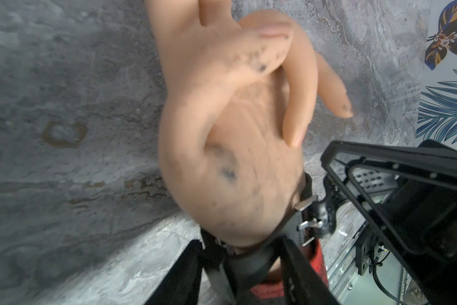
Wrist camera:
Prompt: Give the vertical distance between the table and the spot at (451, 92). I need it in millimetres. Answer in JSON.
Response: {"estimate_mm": 37}

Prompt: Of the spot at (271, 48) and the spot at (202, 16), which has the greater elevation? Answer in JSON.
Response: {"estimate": "spot at (271, 48)"}

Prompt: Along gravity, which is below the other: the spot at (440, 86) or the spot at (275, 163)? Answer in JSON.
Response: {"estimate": "spot at (440, 86)"}

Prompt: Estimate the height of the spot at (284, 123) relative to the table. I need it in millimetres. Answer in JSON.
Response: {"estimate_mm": 49}

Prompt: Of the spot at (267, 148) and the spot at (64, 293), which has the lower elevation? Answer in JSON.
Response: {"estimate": "spot at (64, 293)"}

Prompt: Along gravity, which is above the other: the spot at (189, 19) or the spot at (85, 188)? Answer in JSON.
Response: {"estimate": "spot at (189, 19)"}

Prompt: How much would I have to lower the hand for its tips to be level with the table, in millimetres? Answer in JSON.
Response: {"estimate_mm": 38}

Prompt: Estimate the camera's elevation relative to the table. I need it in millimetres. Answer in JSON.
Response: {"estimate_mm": 104}

